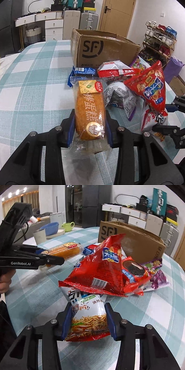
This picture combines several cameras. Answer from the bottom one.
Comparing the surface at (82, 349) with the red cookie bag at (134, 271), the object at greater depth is the red cookie bag at (134, 271).
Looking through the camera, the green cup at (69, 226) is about 34.2 inches away.
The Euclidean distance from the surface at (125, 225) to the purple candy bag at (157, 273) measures 12.2 inches.
